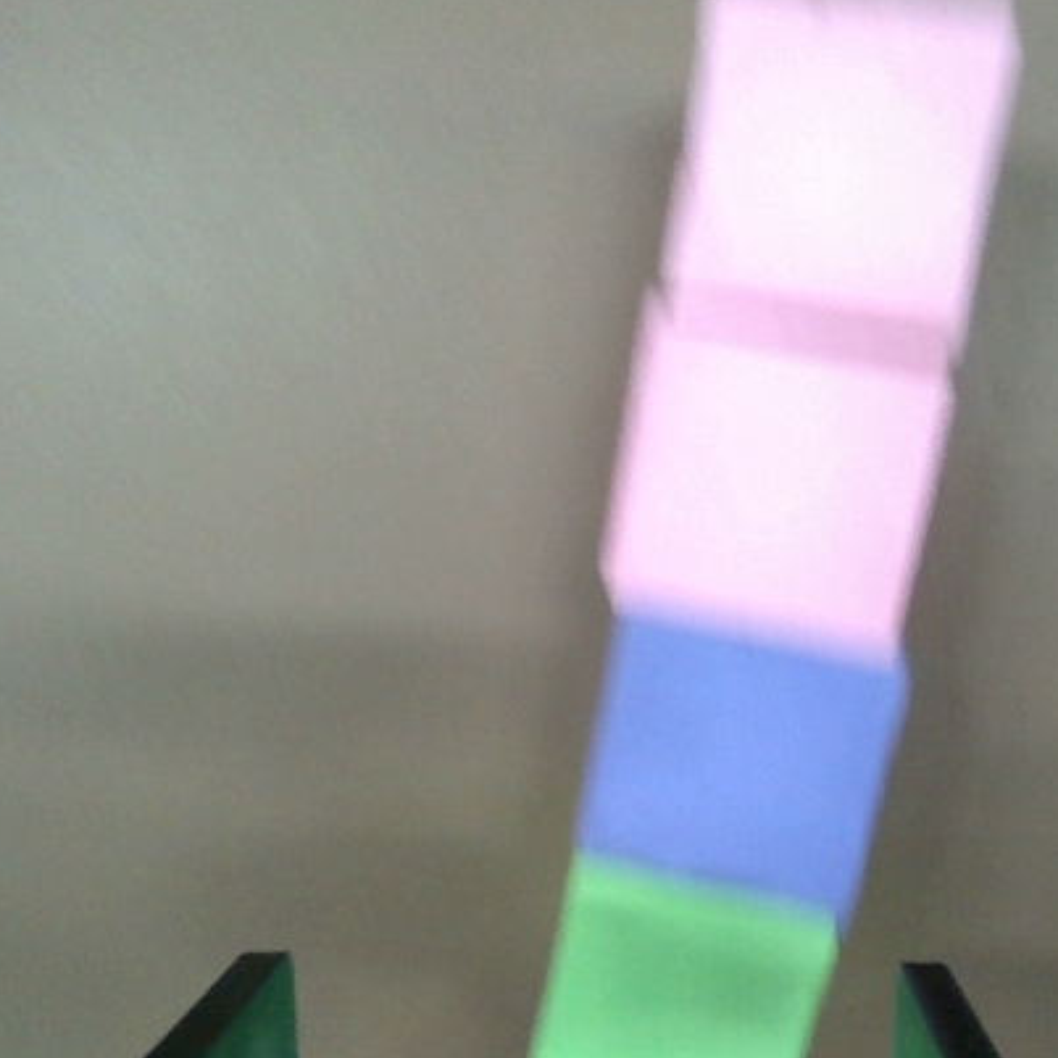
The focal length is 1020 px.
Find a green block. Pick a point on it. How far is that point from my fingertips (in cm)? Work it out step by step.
Where the fingertips would meet: at (596, 1012), depth ≈ 16.4 cm
Green block: at (685, 985), depth ≈ 22.3 cm
Ahead = object depth - fingertip depth = 22.3 - 16.4 = 5.9 cm
Right of the fingertips ≈ 1.6 cm
Down from the fingertips ≈ 1.6 cm
Distance = sqrt(ahead^2 + right^2 + down^2) = sqrt(5.9^2 + 1.6^2 + 1.6^2) = 6.3 cm
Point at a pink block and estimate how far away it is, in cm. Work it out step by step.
Location: (777, 472)
Opposite edges: (623, 450), (926, 517)
Size in pixels = sqrt((926 - 623)^2 + (517 - 450)^2) = 310 px
True size ≈ 6.2 cm
Depth = focal length * true size / size in pixels = 1020 * 6.2 / 310 = 20.4 cm
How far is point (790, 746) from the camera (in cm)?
21.2
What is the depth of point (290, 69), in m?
0.26
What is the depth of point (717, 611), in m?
0.21
